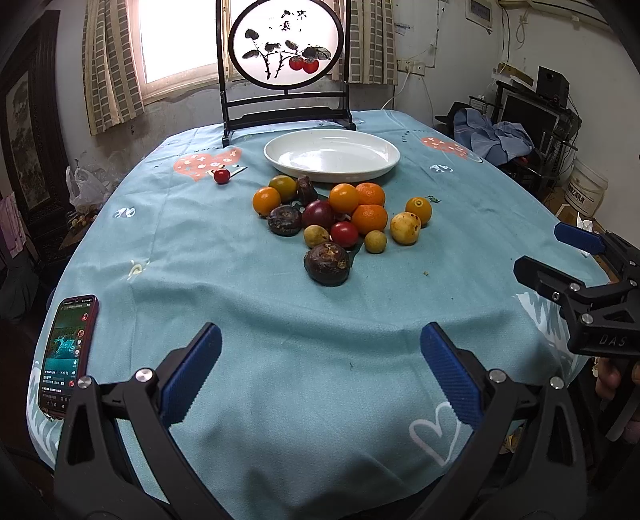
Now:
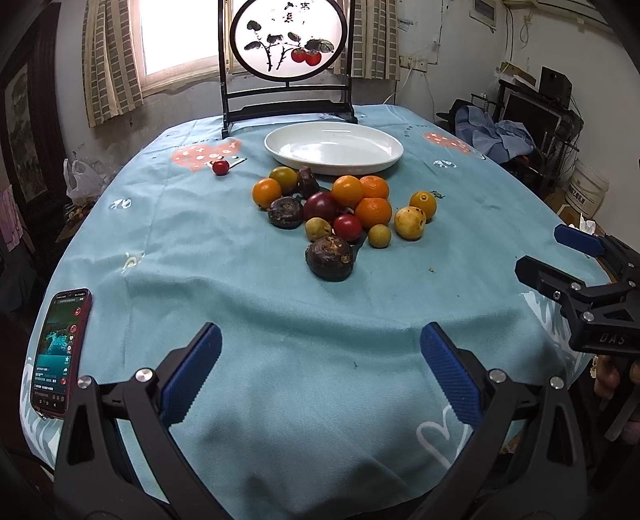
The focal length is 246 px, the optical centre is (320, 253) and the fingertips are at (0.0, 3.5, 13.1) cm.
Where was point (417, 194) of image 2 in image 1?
[412, 199]
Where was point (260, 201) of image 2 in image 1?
[260, 210]
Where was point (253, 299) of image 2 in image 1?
[255, 304]
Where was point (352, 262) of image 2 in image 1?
[348, 267]
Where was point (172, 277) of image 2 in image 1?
[177, 283]
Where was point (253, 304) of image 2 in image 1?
[255, 309]
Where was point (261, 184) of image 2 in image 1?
[261, 193]
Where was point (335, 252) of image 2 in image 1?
[331, 258]
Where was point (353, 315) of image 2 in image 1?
[351, 318]
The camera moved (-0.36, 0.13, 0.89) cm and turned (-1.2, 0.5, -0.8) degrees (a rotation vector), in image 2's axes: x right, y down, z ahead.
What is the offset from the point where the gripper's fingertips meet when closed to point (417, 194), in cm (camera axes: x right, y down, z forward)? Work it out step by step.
Match in image 1: (412, 199)
Lens distortion: small
Corrected for the turn = (412, 199) rotated by (1.2, -0.5, 0.8) degrees = (411, 195)
Parallax in x = 411 - 417 = -6 px, too small to triangulate
Depth by eye: about 28.6 cm
Right of the camera: about 12.3 cm
Down from the camera: about -7.5 cm
Offset = (right, down, depth) - fingertips = (12.3, -7.5, 28.6) - (0.0, 3.5, 13.1) = (12.3, -11.0, 15.5) cm
Between the fingers? no
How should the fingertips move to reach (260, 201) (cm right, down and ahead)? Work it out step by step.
Match in image 1: (260, 210)
Lens distortion: small
Corrected for the turn = (260, 210) rotated by (1.2, -0.5, 0.8) degrees = (258, 204)
Parallax in y = 204 - 201 = 3 px, too small to triangulate
Depth by eye: about 29.9 cm
Right of the camera: about -7.5 cm
Down from the camera: about -6.5 cm
Offset = (right, down, depth) - fingertips = (-7.5, -6.5, 29.9) - (0.0, 3.5, 13.1) = (-7.5, -10.0, 16.8) cm
Between the fingers? no
